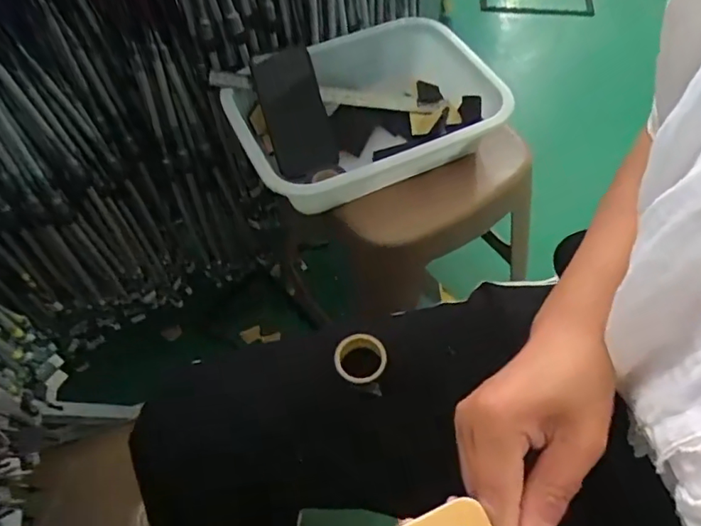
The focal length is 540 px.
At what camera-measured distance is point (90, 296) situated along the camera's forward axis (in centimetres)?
88.0

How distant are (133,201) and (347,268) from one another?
0.480 m

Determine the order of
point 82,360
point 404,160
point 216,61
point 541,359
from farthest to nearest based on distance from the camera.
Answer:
point 82,360 → point 216,61 → point 404,160 → point 541,359

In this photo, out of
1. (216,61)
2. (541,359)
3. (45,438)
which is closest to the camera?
(541,359)

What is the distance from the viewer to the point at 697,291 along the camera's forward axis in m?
0.235

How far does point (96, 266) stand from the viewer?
32.89 inches

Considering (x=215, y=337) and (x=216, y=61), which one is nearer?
(x=216, y=61)

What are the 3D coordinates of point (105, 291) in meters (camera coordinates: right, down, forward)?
(-0.398, 0.047, 0.883)

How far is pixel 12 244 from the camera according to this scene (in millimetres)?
753

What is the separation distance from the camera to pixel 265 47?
0.755 m

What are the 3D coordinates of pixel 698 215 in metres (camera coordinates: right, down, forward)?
(0.144, -0.020, 0.223)

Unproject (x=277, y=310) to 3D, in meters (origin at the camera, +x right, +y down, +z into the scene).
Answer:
(-0.154, 0.100, 1.142)

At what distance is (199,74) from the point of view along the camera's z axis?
728mm

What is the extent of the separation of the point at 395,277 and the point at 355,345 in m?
0.789

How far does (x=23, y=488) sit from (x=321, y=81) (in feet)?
2.200

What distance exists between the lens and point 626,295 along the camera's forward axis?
264mm

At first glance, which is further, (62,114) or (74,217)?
(74,217)

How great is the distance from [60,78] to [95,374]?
595mm

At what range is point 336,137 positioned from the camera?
777mm

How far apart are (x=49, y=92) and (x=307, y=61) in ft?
1.052

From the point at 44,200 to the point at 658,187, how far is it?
2.308ft

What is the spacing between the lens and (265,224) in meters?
1.001

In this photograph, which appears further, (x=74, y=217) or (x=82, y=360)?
(x=82, y=360)
